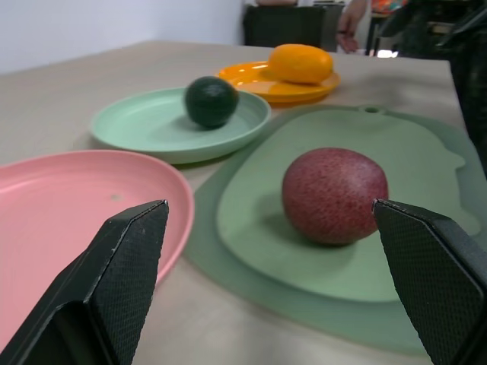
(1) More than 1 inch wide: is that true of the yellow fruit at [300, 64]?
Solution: yep
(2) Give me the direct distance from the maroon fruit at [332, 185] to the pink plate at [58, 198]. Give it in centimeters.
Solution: 20.3 centimeters
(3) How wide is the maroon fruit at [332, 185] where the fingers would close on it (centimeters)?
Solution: 6.0 centimeters
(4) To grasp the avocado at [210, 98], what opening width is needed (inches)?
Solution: 2.2 inches
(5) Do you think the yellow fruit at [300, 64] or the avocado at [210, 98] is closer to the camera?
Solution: the avocado
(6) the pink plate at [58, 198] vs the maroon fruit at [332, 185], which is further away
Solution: the pink plate
